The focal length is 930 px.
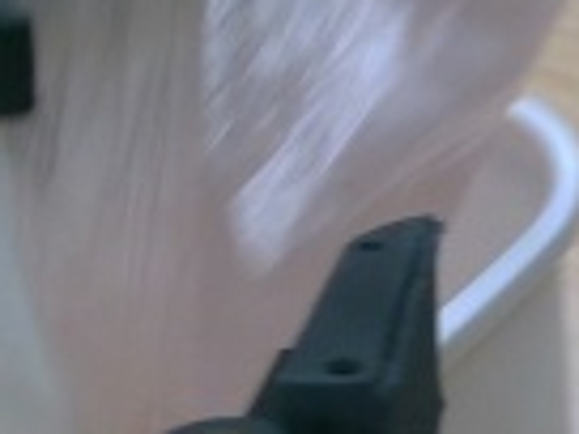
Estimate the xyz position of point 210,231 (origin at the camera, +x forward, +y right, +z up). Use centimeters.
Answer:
(20.6, -1.5, -0.3)

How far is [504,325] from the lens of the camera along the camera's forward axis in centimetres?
17.9

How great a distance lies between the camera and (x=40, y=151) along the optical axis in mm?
203

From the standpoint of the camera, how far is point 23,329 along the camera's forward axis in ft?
0.78

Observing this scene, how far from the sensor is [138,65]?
196mm

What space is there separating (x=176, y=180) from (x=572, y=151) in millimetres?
82

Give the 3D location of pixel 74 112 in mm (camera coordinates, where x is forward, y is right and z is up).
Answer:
(199, -41, 21)

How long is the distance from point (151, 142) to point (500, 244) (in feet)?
0.27

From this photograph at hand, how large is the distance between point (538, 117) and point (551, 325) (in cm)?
4.5

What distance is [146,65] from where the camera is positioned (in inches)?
7.71

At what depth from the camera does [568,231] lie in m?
0.16

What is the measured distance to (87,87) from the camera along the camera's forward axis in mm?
197

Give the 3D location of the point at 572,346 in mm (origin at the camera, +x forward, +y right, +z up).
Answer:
(337, 106, -49)

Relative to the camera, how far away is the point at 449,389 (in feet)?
0.57

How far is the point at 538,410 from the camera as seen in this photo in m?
0.20
